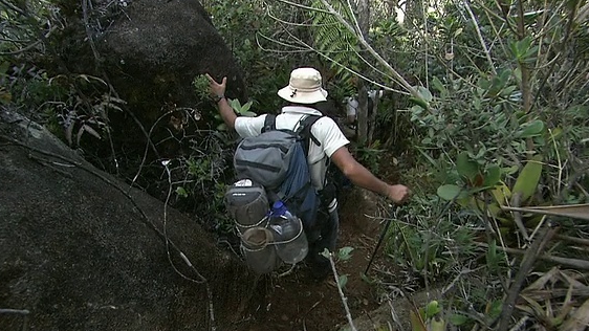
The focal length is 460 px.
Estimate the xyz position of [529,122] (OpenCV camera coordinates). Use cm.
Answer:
(94, -17, 181)

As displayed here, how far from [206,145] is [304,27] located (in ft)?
6.53

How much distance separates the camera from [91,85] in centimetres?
325

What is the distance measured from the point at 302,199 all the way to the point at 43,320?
158 cm

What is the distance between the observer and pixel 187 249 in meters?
2.91

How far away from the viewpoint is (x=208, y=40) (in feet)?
11.9

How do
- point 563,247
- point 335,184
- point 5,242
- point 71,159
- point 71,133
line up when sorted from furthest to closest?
point 335,184 > point 71,133 > point 71,159 > point 5,242 > point 563,247

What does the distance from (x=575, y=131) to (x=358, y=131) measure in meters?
3.51

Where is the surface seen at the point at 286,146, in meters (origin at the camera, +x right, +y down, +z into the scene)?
(-0.05, -0.12, 2.91)

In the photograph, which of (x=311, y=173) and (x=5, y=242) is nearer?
(x=5, y=242)

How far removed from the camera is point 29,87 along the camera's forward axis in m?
2.98

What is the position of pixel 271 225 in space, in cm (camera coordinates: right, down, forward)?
(-14, 38, 291)

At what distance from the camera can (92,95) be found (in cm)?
328

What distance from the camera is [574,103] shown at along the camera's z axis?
1.93 metres

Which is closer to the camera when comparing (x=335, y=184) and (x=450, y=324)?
(x=450, y=324)

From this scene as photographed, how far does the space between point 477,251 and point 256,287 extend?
1.86 metres

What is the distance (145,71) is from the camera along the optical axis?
3.33 metres

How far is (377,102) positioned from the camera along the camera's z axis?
5315mm

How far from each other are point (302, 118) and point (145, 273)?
1396 mm

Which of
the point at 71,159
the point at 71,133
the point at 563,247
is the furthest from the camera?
the point at 71,133

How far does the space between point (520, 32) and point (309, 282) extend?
8.88ft

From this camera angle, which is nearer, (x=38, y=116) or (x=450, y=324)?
(x=450, y=324)

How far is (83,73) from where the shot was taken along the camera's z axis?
325cm
